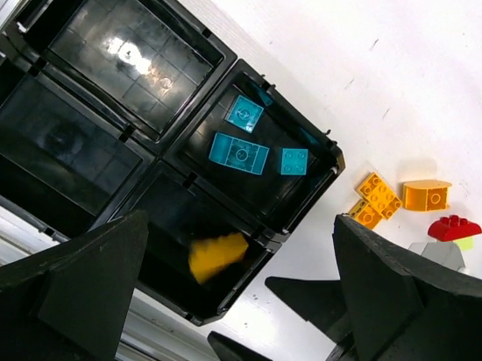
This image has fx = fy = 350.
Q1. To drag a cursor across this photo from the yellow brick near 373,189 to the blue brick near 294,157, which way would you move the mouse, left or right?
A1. left

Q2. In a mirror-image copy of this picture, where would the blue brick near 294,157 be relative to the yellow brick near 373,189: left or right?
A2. right

